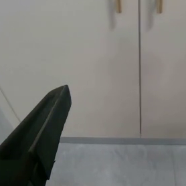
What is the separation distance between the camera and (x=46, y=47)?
1.878 feet

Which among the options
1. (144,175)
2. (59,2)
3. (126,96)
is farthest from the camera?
(144,175)

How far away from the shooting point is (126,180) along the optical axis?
781 mm

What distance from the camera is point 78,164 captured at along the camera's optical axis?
2.839 ft

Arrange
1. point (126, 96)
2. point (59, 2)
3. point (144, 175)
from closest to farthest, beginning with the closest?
point (59, 2), point (126, 96), point (144, 175)

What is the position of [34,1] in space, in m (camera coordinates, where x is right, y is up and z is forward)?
(-0.120, 0.193, 0.500)

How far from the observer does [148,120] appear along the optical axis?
700 millimetres

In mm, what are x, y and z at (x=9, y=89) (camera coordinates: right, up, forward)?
(-235, 9, 689)

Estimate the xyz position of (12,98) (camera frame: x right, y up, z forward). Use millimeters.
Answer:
(-237, -19, 717)

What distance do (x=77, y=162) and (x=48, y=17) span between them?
569 mm

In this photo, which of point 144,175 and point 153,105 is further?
point 144,175

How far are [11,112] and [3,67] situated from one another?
17.9cm

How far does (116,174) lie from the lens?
0.81 meters

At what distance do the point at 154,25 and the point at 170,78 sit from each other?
0.535ft

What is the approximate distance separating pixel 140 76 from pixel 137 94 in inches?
2.74

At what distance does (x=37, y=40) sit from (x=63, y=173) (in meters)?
0.52

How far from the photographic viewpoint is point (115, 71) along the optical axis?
58.6cm

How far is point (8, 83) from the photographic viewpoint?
2.215ft

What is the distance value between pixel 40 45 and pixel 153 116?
38.7 cm

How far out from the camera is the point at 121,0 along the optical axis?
0.44m

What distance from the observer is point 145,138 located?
2.518 ft

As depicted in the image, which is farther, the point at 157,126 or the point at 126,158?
the point at 126,158

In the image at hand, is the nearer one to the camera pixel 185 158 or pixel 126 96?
pixel 126 96
